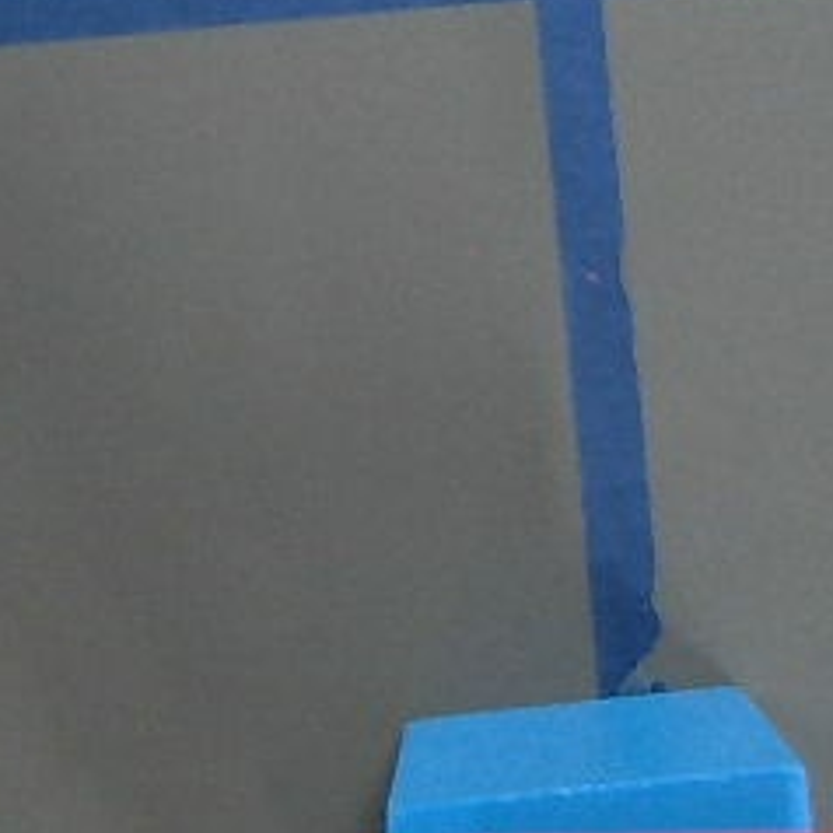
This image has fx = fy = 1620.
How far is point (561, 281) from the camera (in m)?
0.236
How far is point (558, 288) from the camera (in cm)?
23.6
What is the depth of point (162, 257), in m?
0.235
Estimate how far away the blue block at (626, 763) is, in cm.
19.9
